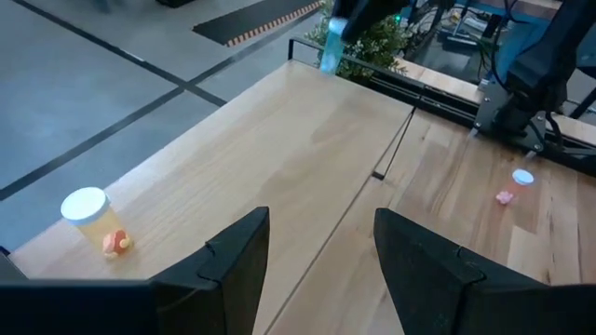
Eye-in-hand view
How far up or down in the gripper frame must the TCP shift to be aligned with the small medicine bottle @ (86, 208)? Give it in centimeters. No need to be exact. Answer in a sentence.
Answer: The up/down move of the end effector in its own frame that lines it up with the small medicine bottle @ (86, 208) is 4 centimeters down.
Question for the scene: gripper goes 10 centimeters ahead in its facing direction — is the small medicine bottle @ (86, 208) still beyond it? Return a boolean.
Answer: false
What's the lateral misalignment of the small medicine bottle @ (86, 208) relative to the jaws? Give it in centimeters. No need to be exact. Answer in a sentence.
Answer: The horizontal offset in the image from the tool tip to the small medicine bottle @ (86, 208) is 15 centimeters left.
